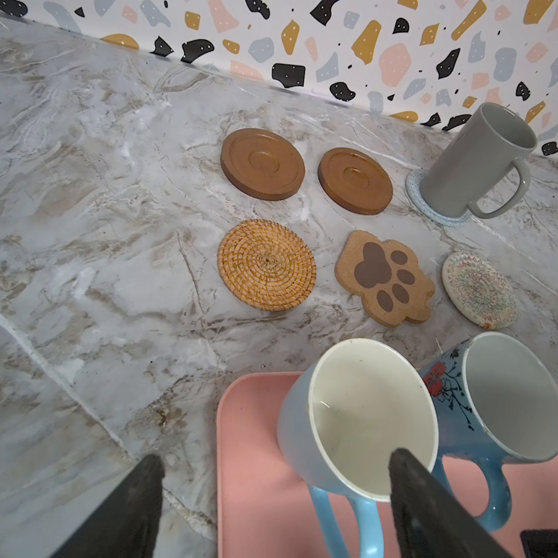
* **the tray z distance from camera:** 0.231 m.
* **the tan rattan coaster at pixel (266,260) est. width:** 0.105 m.
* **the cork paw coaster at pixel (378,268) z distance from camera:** 0.368 m.
